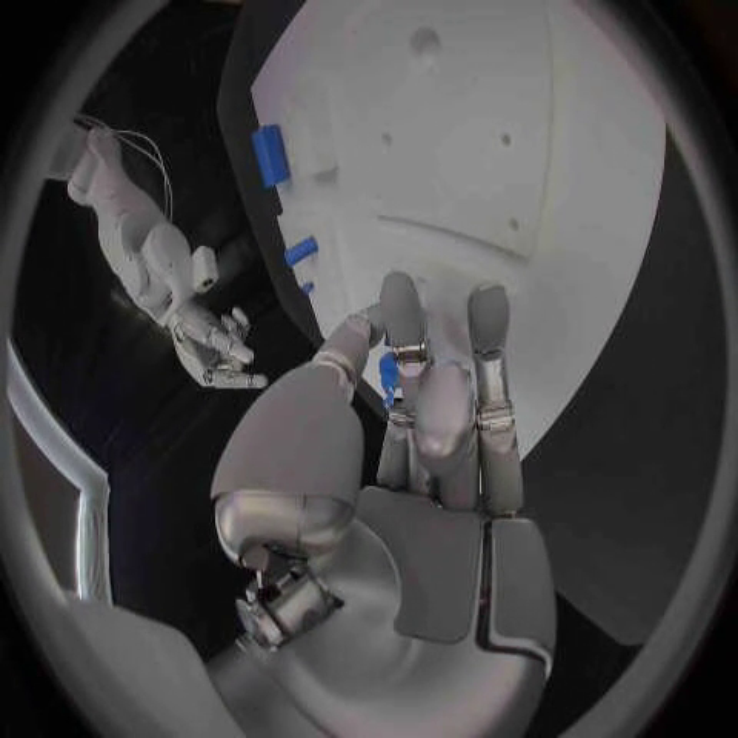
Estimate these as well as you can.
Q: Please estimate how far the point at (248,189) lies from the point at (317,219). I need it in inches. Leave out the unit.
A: 14.7
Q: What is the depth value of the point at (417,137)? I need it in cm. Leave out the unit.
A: 8.5
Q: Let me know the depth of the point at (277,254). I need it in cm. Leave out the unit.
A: 43.1
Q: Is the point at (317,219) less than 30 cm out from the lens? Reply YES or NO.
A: YES
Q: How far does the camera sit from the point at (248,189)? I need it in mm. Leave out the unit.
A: 379
